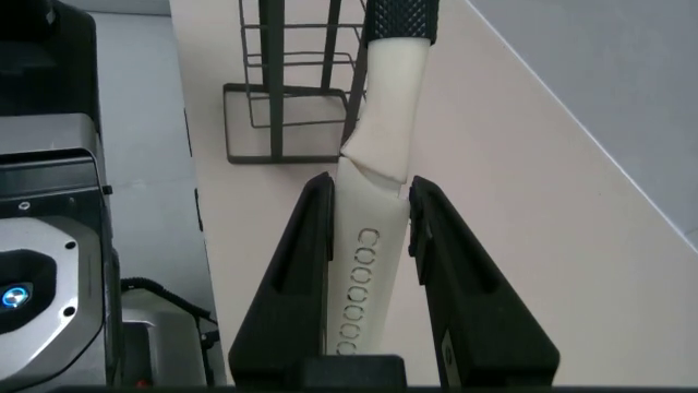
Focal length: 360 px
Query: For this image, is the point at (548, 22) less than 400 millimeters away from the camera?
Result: nope
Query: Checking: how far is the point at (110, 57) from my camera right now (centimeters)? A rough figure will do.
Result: 149 centimeters
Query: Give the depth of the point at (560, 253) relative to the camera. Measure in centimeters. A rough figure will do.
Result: 34 centimeters
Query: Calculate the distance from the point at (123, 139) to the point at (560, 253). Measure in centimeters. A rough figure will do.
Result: 142 centimeters
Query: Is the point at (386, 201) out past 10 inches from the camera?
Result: nope
